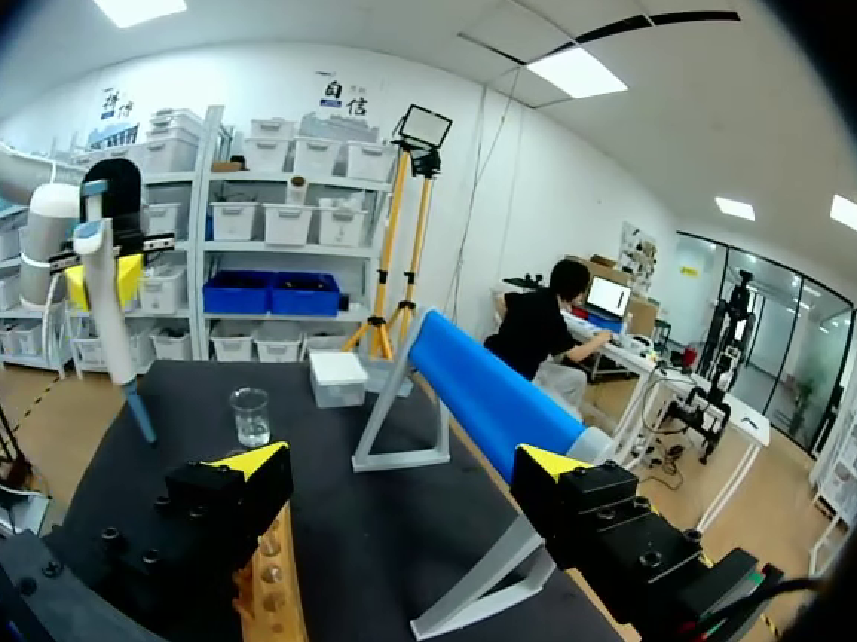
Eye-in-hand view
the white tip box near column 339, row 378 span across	11cm
